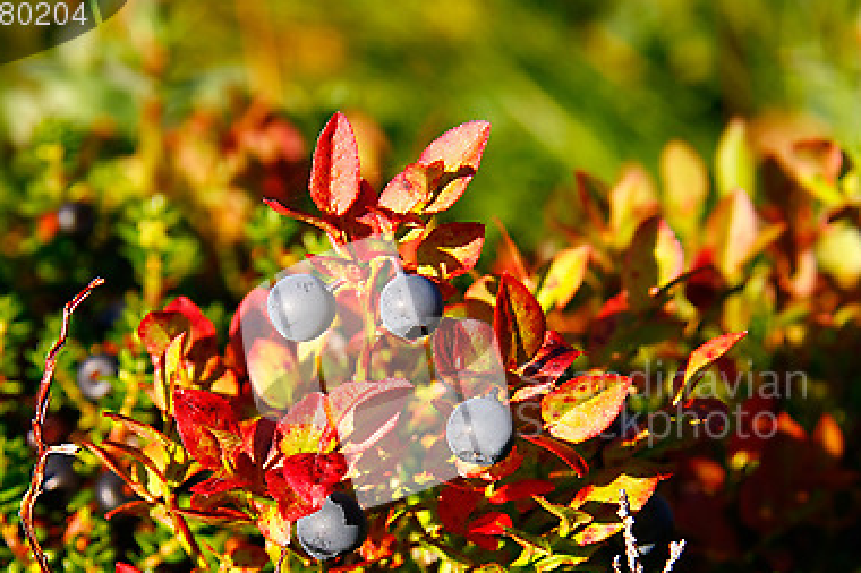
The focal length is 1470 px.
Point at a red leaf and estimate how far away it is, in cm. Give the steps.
Location: (336, 168)
Edge pixels: (331, 214), (338, 114)
Apparent size = sqrt((338 - 331)**2 + (214 - 114)**2) = 100 px
Real size ~ 1.1 cm
Depth = focal length * real size / apparent size = 1470 * 1.1 / 100 = 16.2 cm
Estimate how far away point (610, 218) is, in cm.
24.2
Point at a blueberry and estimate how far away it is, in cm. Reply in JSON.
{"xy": [331, 528], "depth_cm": 16.0}
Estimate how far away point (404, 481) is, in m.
0.17
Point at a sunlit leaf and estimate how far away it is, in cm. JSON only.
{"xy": [517, 322], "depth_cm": 16.5}
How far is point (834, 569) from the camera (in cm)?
23.3
